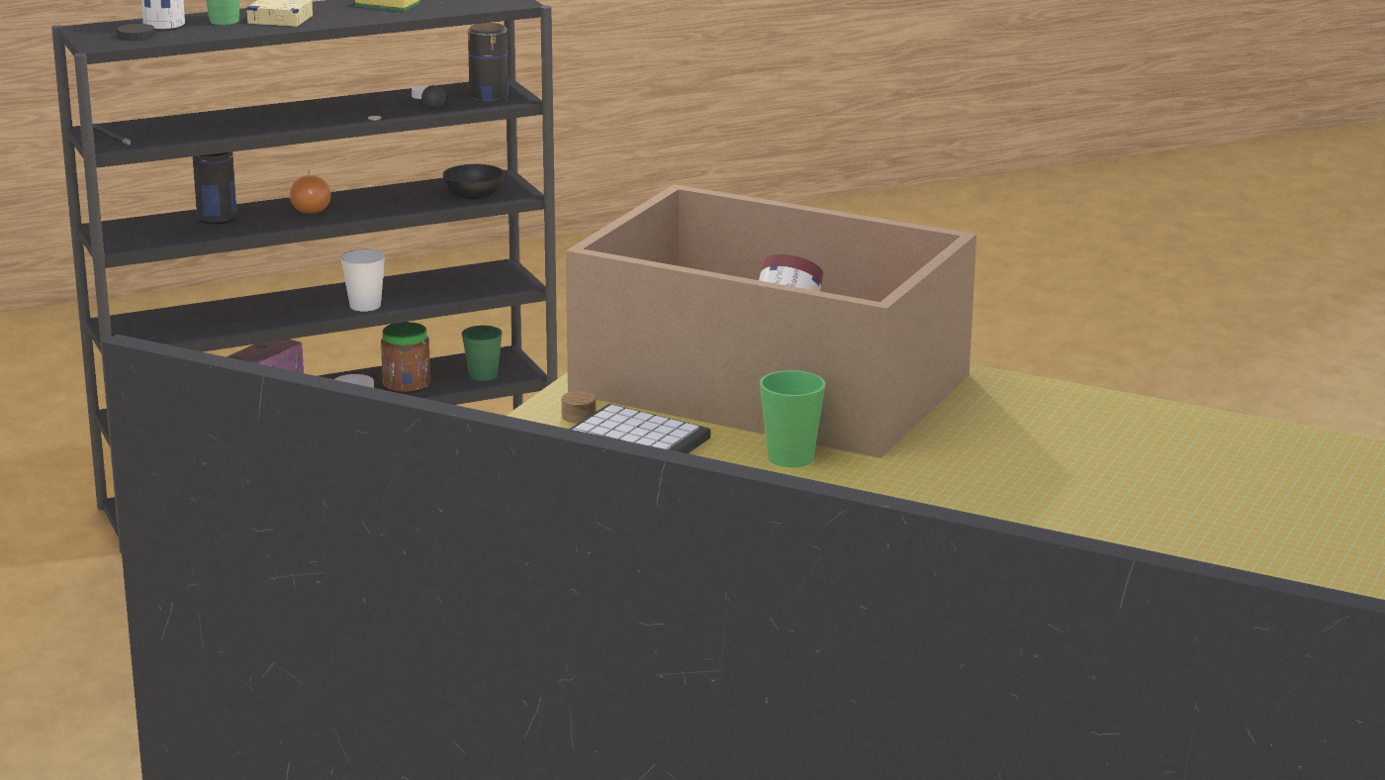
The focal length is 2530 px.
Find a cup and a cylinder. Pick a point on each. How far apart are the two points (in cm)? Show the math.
Cup: at (791, 416), depth ≈ 262.2 cm
Cylinder: at (577, 406), depth ≈ 274.8 cm
Gap across the image ≈ 22.9 cm
Depth gap = 274.8 - 262.2 = 12.6 cm
Total distance = sqrt(gap across the image^2 + depth gap^2) = sqrt(22.9^2 + 12.6^2) = 26.1 cm
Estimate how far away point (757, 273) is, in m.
2.955
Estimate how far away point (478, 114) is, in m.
4.216
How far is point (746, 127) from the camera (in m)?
5.815
